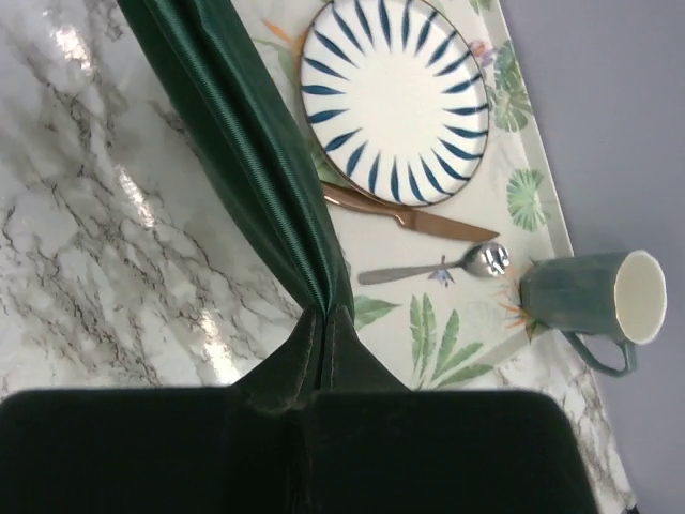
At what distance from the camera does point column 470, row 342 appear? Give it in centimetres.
About 42.9 cm.
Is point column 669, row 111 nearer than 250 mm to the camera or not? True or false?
false
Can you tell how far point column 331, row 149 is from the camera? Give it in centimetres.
Estimated at 35.7 cm.
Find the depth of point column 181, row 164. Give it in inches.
Roughly 12.7 in from the viewpoint.
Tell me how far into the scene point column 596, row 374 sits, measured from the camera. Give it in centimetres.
Maybe 51.6 cm.
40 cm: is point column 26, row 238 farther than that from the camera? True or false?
false
